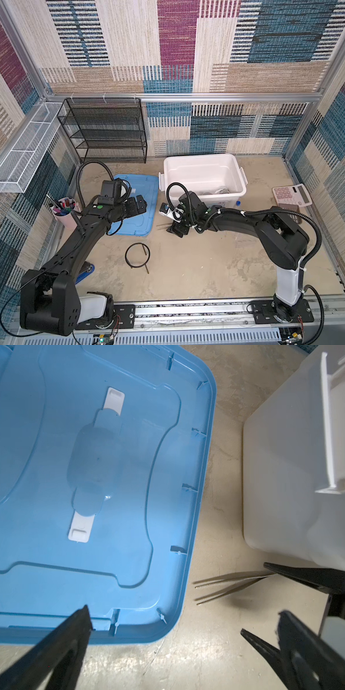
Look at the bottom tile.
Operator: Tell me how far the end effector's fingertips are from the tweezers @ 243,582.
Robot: 20.8 cm
